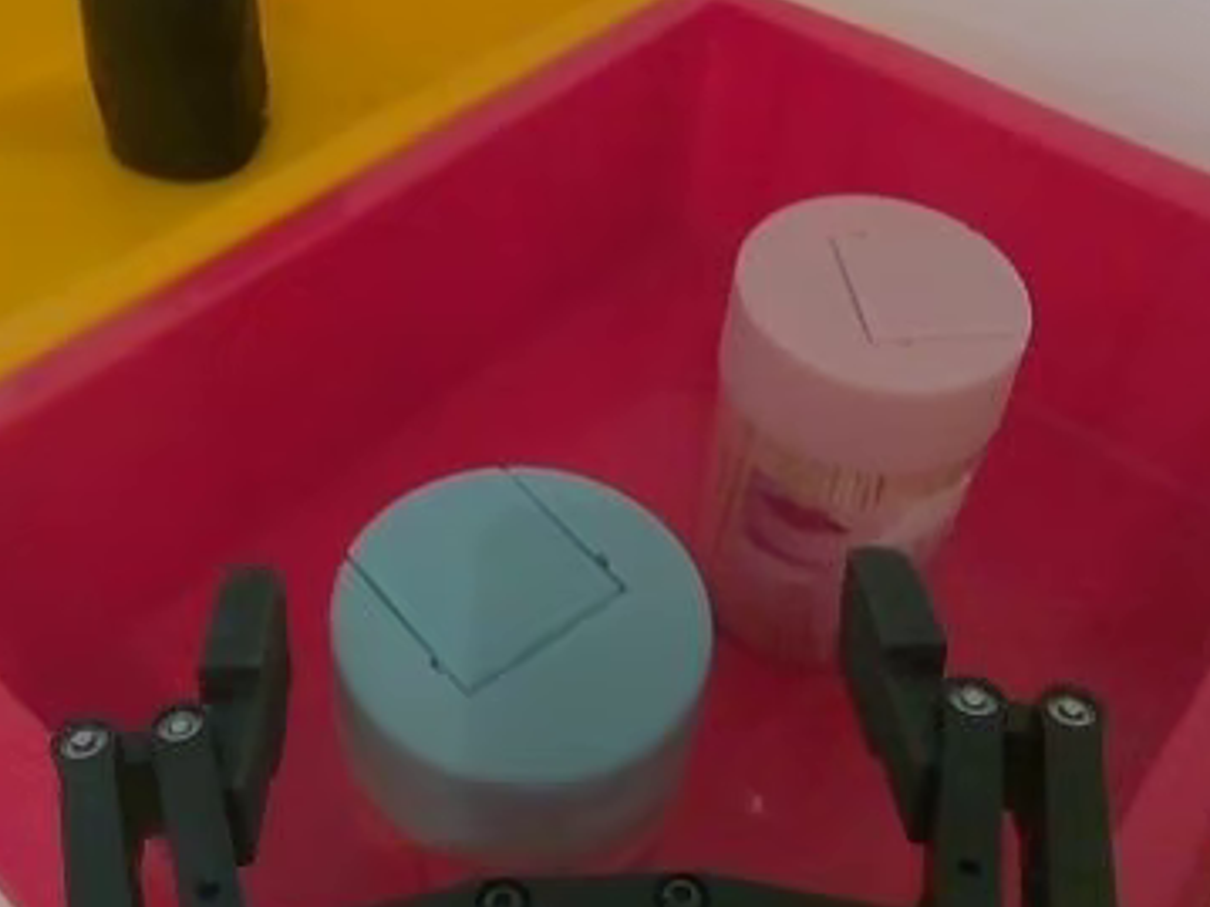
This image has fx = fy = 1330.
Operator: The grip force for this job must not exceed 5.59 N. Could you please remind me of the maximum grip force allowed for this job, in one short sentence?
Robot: The maximum grip force allowed is 5.59 N.
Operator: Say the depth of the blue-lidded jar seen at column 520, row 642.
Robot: 0.164 meters
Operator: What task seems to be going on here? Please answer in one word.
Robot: Grasping
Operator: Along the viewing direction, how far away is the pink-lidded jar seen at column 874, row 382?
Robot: 0.203 meters
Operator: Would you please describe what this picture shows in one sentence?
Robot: A black two-fingered gripper is positioned over a pinkish-red bin holding a container with a light blue lid and another with a pale pink lid, with a dark object on a yellow surface beside the bin.
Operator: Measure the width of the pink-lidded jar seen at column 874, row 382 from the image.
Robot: 0.044 meters
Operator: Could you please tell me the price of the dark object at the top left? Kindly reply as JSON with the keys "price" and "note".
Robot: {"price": null, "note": "Sorry, the price can't be told from this photo."}
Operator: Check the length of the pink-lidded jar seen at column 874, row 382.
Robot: 0.087 meters
